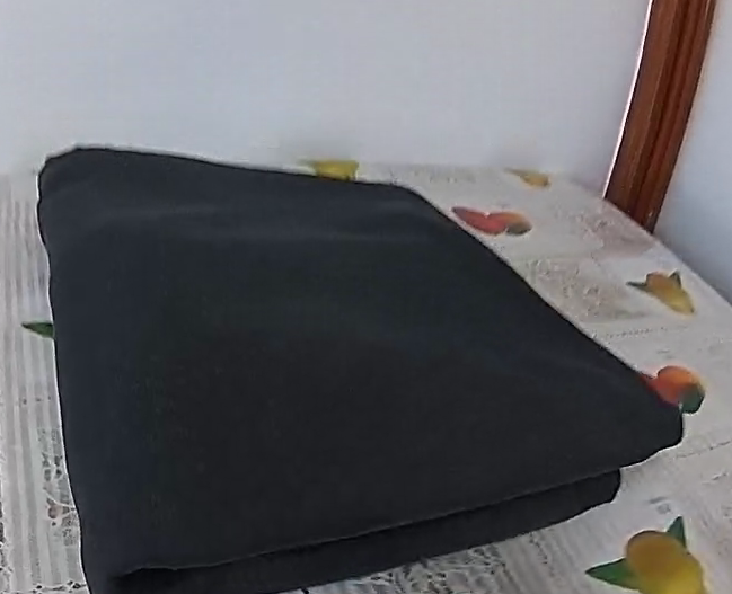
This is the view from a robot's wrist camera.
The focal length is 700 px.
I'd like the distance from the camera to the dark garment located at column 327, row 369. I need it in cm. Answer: 30.9
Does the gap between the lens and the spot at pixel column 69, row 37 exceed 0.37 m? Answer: yes
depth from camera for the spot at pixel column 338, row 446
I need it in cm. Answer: 27.8
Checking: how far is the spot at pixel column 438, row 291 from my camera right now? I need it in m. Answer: 0.379
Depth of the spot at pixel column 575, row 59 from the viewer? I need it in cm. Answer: 75.8
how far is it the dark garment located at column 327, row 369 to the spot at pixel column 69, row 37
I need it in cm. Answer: 39.8
